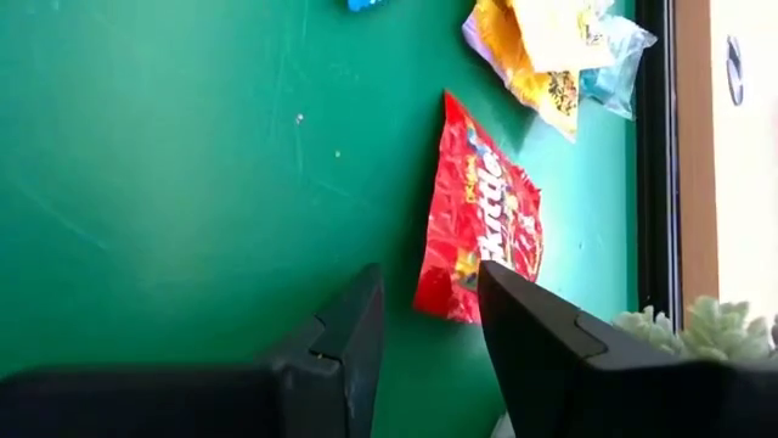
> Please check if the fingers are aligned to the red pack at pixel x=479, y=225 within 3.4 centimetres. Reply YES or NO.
YES
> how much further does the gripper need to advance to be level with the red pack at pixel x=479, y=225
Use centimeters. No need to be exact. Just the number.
3
